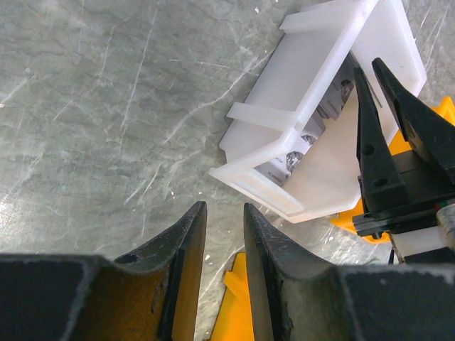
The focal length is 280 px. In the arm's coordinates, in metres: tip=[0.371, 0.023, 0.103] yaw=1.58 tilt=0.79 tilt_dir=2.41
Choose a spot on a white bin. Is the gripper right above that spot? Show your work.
White bin: at (370, 28)
Spot straight below the gripper: (164, 165)
Error right in the image ≈ 0.164 m
Error up in the image ≈ 0.105 m
Image right, in the arm's axes = (cos(yaw), sin(yaw)) = (cos(1.58), sin(1.58)) = (-0.009, 1.000)
Image up, in the arm's axes = (-sin(yaw), cos(yaw)) = (-1.000, -0.009)
Move = error right · image right + error up · image up = 0.164 · (-0.009, 1.000) + 0.105 · (-1.000, -0.009) = (-0.106, 0.163) m
Target = tip + move = (0.371, 0.023) + (-0.106, 0.163) = (0.265, 0.186) m
Length of the move = √((-0.106)² + 0.163²) = 0.194 m
Lined up (within 0.02 m)? 0.194 ≥ 0.02, so no
